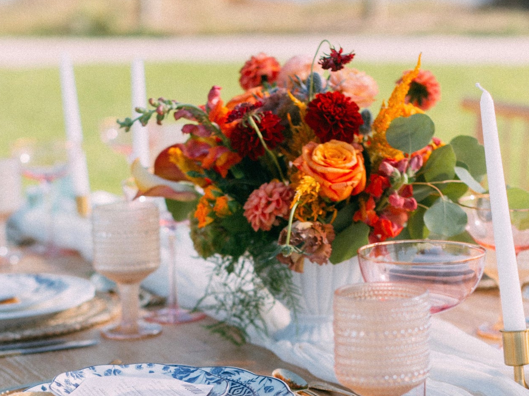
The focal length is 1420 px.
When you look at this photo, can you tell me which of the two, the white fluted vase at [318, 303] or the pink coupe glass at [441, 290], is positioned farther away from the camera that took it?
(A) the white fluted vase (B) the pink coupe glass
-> A
